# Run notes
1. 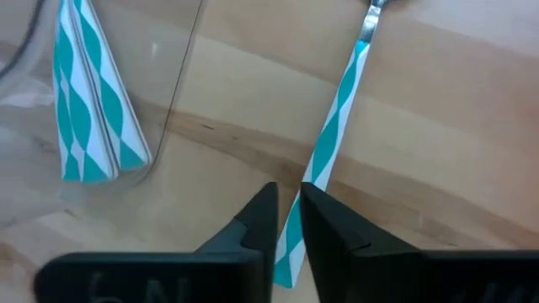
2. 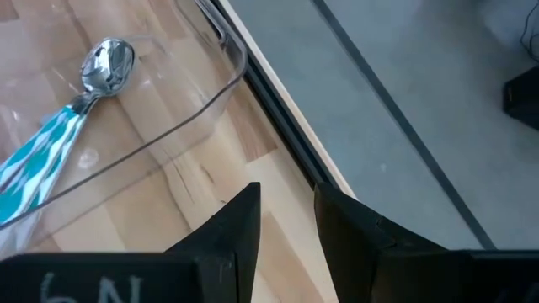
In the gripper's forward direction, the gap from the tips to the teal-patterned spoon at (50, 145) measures 12 centimetres.
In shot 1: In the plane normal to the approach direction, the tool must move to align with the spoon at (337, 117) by 2 centimetres right and 2 centimetres up.
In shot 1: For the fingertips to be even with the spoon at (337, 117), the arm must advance 3 centimetres.
